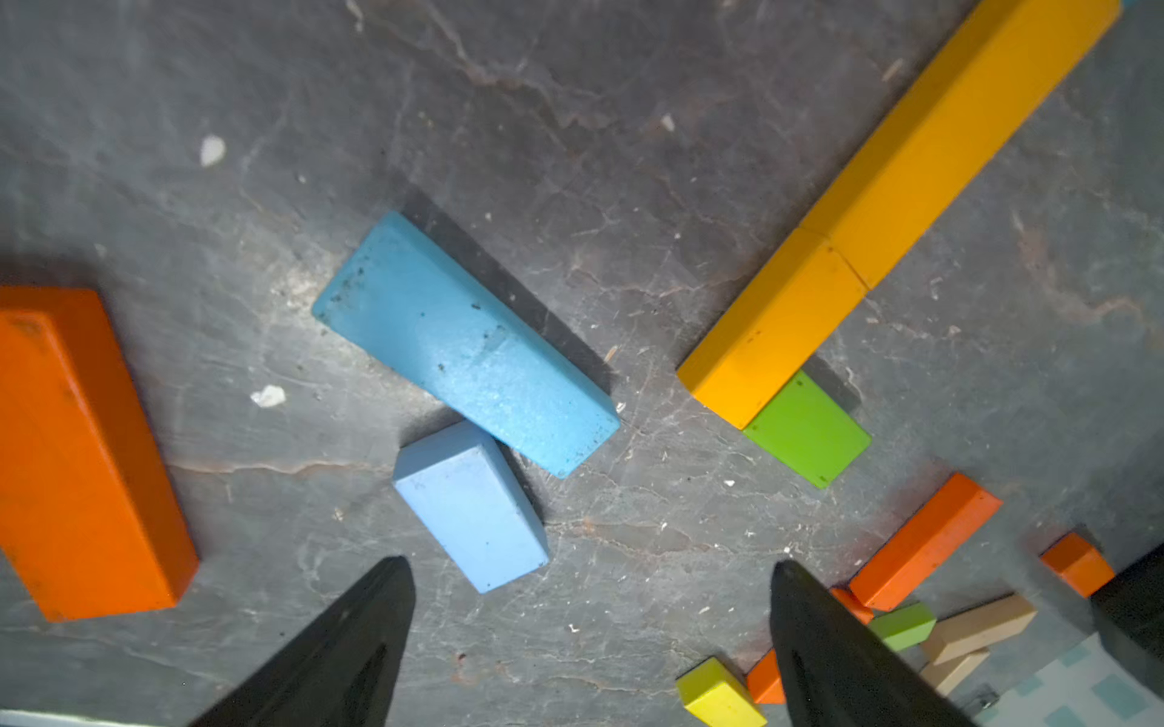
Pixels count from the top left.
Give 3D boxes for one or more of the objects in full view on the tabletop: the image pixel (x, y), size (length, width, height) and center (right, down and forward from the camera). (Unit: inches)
- blue wooden block: [456, 479], [2.3, 1.2, 0.6], [-1.4, 1.8, 5.6] in

